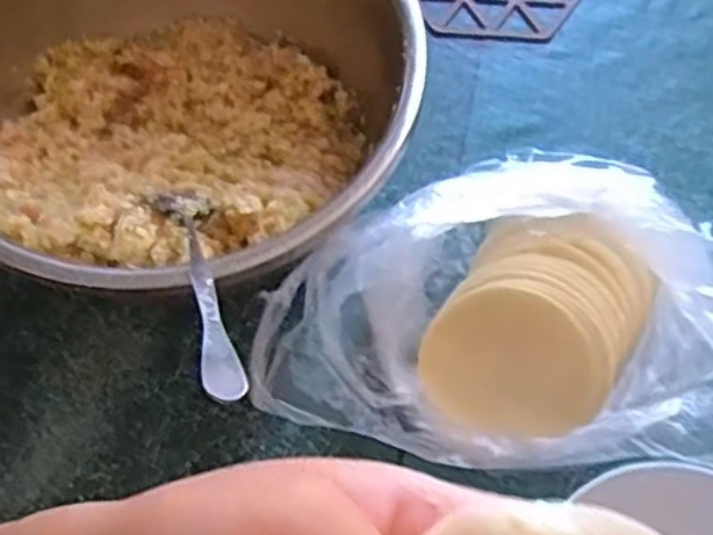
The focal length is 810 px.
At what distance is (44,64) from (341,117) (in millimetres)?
186

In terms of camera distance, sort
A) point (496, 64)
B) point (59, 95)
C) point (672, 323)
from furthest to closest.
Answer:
point (496, 64) > point (59, 95) > point (672, 323)

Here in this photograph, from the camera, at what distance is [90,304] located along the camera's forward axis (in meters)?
0.432

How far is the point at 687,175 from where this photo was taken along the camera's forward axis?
49.5 centimetres

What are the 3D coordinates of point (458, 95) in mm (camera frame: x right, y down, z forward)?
(62, -106, 508)

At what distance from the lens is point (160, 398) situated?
16.71 inches

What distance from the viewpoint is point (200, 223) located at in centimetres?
37.9

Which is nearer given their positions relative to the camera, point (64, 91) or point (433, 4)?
point (64, 91)

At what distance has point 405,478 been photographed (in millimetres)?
210

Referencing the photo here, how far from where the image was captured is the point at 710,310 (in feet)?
1.324

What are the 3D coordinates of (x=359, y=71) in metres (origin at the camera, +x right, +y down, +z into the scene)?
(0.001, -0.122, 0.504)

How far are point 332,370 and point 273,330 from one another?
0.109ft

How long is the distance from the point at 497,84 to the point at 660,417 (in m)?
0.233

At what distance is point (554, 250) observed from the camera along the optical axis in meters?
0.405

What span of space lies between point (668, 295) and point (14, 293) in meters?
0.329

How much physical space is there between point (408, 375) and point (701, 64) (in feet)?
0.960

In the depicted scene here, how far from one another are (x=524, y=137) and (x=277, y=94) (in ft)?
0.497

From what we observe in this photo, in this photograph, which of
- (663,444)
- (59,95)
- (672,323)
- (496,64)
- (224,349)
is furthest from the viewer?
(496,64)

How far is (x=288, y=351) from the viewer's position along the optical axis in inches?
14.87

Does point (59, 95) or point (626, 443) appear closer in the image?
point (626, 443)

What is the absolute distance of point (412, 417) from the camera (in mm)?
401

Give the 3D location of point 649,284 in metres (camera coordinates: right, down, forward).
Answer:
(0.140, 0.008, 0.416)
